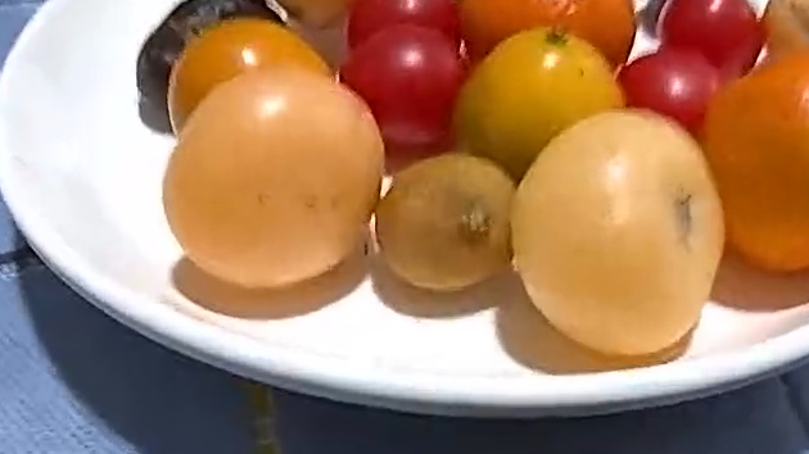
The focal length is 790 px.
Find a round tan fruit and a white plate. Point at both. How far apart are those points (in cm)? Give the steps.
Round tan fruit: at (272, 180), depth ~ 13.8 cm
White plate: at (73, 150), depth ~ 17.9 cm
Offset across the image ~ 6.0 cm
Depth offset = 17.9 - 13.8 = 4.1 cm
Distance = sqrt(offset across the image**2 + depth offset**2) = sqrt(6.0**2 + 4.1**2) = 7.3 cm
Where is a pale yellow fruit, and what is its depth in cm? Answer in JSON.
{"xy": [615, 214], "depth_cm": 12.4}
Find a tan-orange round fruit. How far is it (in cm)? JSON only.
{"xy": [808, 145], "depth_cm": 12.7}
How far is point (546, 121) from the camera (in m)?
0.147
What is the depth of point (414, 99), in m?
0.172
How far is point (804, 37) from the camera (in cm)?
17.4
